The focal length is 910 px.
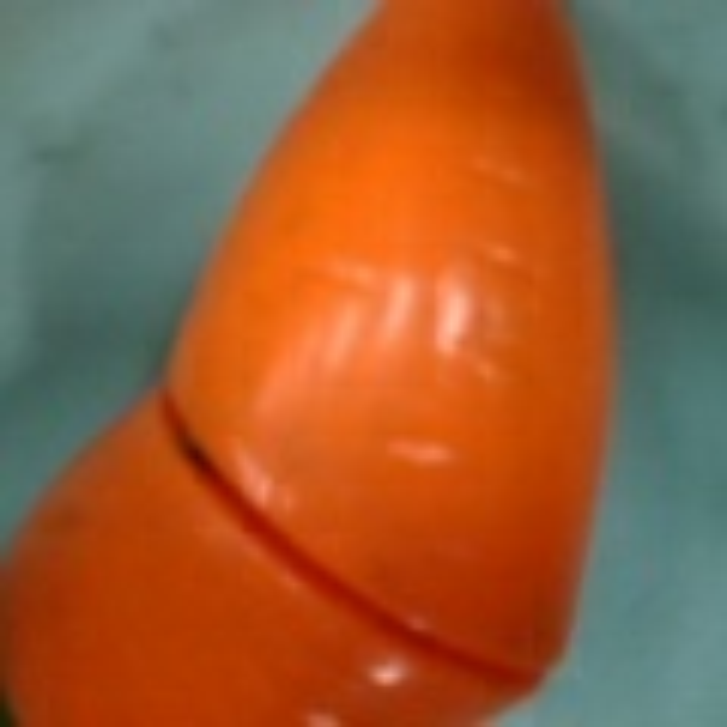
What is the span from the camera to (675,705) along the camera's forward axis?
101mm

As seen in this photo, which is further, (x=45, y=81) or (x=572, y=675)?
(x=572, y=675)

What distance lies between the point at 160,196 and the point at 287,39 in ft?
0.059

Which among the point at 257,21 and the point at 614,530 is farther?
the point at 614,530

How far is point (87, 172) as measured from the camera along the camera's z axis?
0.267 feet

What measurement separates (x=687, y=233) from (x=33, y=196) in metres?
0.059

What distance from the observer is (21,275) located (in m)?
0.084

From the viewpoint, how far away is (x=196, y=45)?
78 millimetres

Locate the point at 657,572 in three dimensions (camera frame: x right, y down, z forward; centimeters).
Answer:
(2.9, 2.0, 10.1)

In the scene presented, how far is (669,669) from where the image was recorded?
10.2cm

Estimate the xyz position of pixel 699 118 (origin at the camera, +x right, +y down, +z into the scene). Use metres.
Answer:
(0.027, -0.024, 0.081)

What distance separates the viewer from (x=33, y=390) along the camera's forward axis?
8.9 cm

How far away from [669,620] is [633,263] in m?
0.041

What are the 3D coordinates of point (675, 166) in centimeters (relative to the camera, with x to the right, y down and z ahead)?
(2.5, -2.0, 8.3)

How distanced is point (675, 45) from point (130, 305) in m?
0.054

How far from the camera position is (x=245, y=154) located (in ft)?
0.271

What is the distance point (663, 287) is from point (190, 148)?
0.046 meters

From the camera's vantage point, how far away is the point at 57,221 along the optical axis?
83 millimetres

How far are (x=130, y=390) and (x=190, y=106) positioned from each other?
2.8cm

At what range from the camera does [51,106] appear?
0.078m

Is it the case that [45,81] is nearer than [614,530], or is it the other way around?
[45,81]
